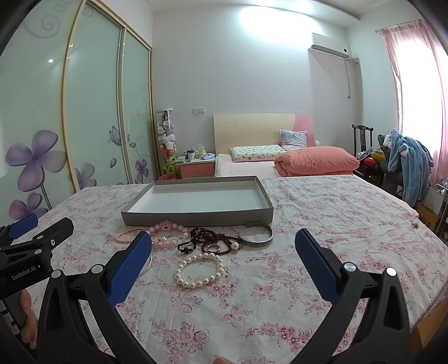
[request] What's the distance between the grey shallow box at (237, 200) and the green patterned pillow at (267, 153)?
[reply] approximately 1.671 m
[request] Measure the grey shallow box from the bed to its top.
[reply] approximately 0.035 m
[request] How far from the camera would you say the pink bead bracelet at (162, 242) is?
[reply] approximately 0.278 m
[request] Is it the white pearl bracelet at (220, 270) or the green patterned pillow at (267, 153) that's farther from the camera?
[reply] the green patterned pillow
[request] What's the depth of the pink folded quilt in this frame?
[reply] approximately 1.213 m
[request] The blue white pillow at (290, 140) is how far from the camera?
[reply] approximately 2.201 m
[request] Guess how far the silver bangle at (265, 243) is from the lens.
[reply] approximately 0.273 m
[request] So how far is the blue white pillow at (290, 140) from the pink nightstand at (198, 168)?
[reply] approximately 1.298 m
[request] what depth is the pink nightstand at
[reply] approximately 2.163 m
